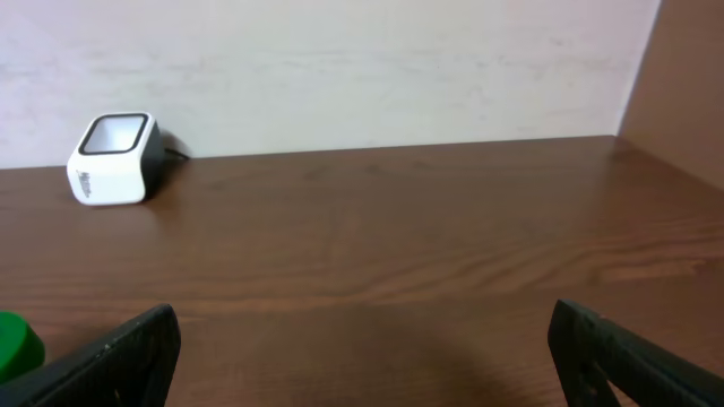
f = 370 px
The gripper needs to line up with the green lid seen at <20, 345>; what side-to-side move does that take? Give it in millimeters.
179 millimeters to the left
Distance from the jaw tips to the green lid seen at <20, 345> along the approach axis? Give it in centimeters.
7.1 centimeters
